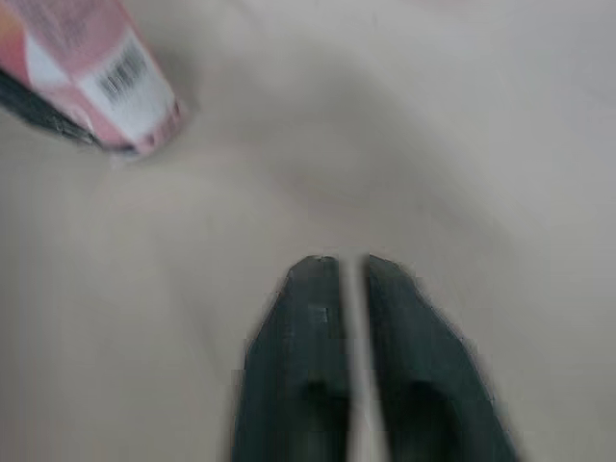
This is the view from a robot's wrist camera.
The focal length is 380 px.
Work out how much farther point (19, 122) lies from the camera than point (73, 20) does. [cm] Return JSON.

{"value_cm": 7.0}

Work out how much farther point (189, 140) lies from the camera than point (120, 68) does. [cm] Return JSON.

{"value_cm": 3.4}

